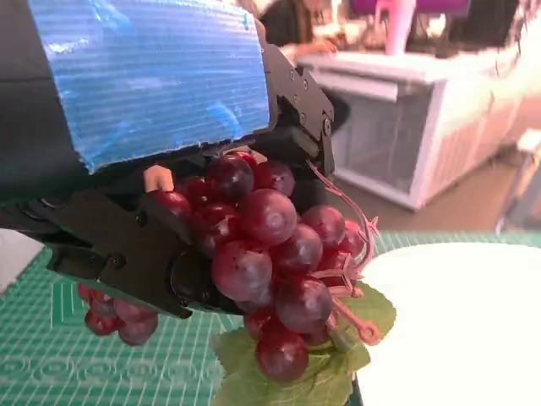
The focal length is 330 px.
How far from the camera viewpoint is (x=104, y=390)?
230mm

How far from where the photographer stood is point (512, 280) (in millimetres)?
285

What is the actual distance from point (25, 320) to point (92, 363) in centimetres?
8.8

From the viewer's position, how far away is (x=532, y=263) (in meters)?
0.283

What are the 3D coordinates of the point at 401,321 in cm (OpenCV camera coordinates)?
(10.9, 9.6, 27.1)

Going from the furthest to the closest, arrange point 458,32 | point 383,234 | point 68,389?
point 458,32 > point 383,234 > point 68,389

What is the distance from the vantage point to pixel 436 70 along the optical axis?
1.340 meters

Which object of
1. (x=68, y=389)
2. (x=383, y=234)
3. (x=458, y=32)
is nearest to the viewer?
(x=68, y=389)

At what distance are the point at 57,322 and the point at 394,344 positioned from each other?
281 millimetres

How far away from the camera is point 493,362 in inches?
9.67

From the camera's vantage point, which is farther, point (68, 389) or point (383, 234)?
point (383, 234)

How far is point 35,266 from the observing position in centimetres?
35.1

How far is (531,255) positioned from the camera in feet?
0.934

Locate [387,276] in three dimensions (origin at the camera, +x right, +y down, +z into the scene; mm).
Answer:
(101, 61, 282)

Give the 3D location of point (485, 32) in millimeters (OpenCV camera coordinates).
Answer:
(1119, -893, 1698)

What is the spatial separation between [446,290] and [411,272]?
36 mm

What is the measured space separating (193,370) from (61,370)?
0.099m

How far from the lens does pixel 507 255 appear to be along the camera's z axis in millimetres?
289

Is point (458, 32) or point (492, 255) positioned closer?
point (492, 255)

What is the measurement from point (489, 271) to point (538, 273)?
36 millimetres

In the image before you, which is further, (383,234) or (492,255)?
(383,234)

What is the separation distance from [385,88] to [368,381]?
4.755ft

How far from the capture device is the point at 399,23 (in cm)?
146.7
